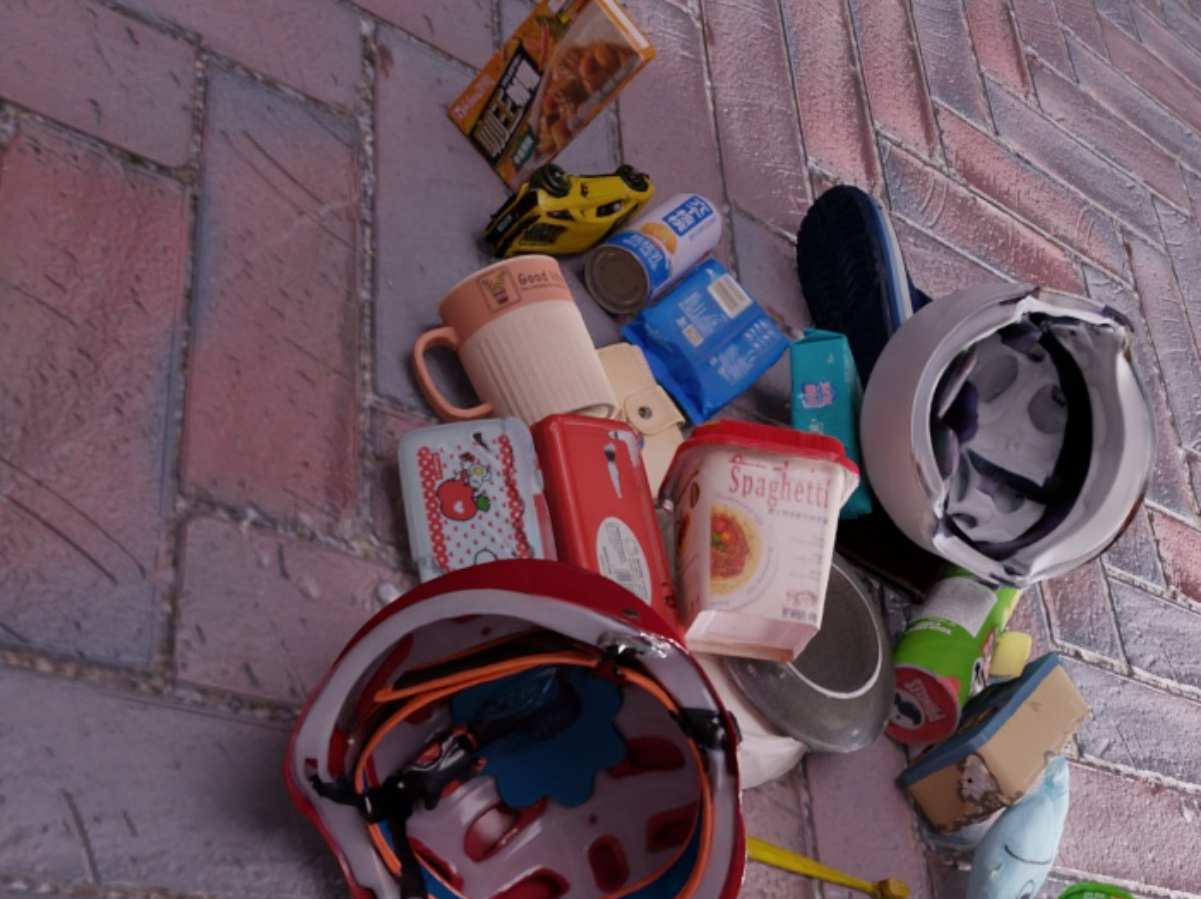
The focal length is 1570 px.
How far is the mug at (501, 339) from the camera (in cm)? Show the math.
Endpoints: (410, 359), (601, 359)
Real size ≈ 12.2 cm
Size in the image = 601 - 410 = 191 px
Depth = focal length · real size / size in the image = 1570 · 12.2 / 191 = 100.3 cm
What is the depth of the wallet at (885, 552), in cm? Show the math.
Endpoints: (841, 516), (929, 592)
Real size ≈ 9.2 cm
Size in the image = √((929 - 841)² + (592 - 516)²) = 116 px
Depth = focal length · real size / size in the image = 1570 · 9.2 / 116 = 124.5 cm
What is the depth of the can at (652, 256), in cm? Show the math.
Endpoints: (592, 298), (712, 203)
Real size ≈ 11.6 cm
Size in the image = √((712 - 592)² + (298 - 203)²) = 153 px
Depth = focal length · real size / size in the image = 1570 · 11.6 / 153 = 119.0 cm
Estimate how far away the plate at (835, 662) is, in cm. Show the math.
Endpoints: (745, 699), (871, 587)
Real size ≈ 11.5 cm
Size in the image = √((871 - 745)² + (699 - 587)²) = 169 px
Depth = focal length · real size / size in the image = 1570 · 11.5 / 169 = 106.8 cm
